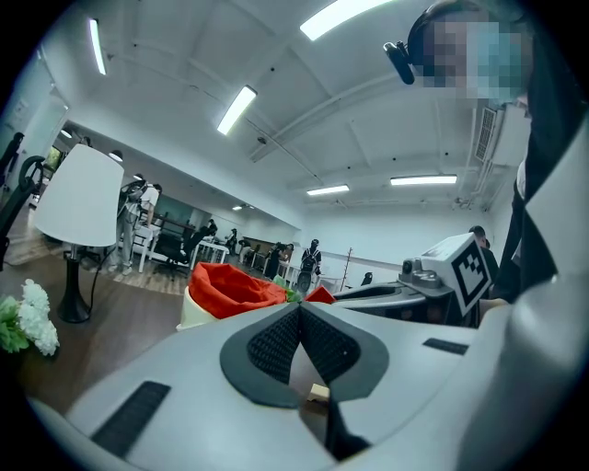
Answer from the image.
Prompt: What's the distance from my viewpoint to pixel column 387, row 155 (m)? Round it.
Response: 2.4

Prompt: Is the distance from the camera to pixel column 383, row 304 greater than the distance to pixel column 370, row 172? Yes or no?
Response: No

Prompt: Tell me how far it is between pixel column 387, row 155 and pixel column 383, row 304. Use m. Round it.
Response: 3.4

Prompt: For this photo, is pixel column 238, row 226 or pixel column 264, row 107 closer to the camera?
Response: pixel column 264, row 107

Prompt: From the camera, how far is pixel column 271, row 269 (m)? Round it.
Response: 4.1

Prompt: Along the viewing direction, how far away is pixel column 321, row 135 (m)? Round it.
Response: 2.5

